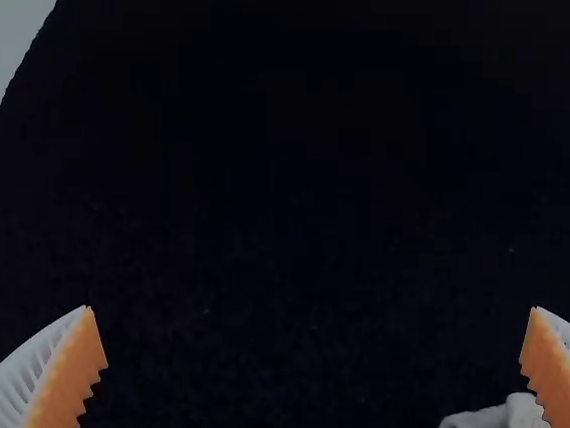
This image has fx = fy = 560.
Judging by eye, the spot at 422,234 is 0.294 meters from the camera.
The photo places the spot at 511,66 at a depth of 0.425 meters.
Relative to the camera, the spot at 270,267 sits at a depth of 0.269 meters.
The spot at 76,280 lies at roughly 0.248 meters from the camera.
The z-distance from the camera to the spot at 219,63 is 0.363 meters.
